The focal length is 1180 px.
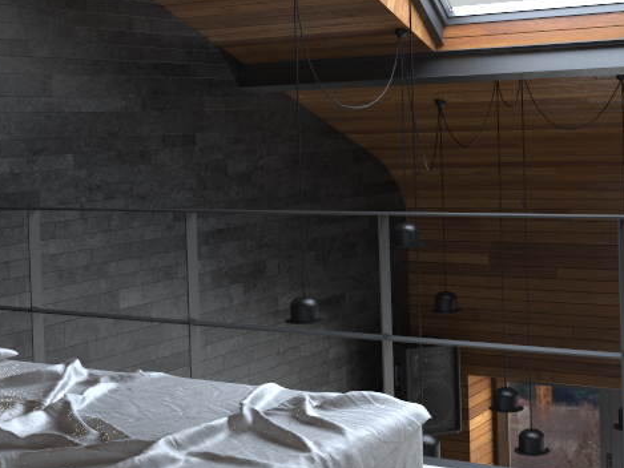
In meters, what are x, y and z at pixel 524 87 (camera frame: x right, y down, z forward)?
(1.31, -0.91, 7.22)

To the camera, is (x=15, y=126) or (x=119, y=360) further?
(x=119, y=360)

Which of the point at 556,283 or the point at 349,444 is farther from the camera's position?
the point at 556,283

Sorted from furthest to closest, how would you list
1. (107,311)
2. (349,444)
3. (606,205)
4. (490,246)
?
(490,246), (606,205), (107,311), (349,444)

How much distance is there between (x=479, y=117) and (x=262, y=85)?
1.50m

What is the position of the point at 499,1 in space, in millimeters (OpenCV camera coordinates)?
(1088, -1345, 6755)

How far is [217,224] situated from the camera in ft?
24.5

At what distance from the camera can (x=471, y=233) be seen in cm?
931

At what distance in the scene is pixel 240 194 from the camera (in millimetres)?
7646

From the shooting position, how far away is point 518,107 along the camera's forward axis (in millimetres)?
7578

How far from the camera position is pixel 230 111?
754 cm

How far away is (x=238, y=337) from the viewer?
302 inches

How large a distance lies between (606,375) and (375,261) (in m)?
1.92

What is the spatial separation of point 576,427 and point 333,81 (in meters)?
3.90

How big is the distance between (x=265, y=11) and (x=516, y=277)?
3.43 m

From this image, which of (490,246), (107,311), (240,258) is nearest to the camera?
(107,311)

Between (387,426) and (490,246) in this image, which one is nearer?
(387,426)

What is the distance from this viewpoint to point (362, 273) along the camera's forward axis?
355 inches

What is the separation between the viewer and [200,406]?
2.67 meters

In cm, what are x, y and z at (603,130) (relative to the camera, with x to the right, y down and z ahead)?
(192, -68, 774)

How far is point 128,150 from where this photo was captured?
22.0 ft

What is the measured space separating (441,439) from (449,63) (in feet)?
12.6

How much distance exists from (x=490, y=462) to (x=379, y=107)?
3.44 metres
